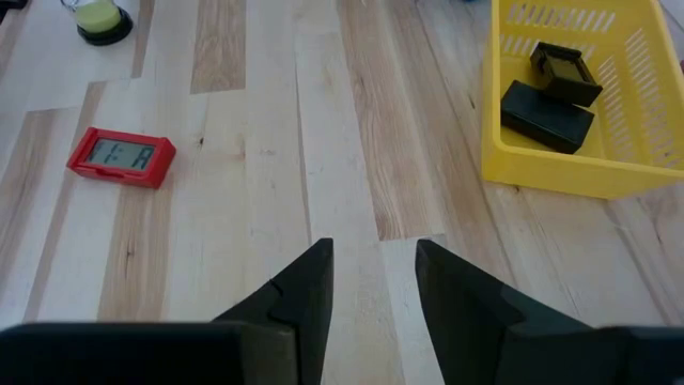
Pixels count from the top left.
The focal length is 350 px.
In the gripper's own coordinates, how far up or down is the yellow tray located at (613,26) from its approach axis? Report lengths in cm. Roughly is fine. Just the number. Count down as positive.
-8
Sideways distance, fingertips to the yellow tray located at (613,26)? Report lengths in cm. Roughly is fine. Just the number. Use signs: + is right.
+19
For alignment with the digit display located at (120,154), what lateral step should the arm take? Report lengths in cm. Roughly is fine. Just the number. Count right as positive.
-17
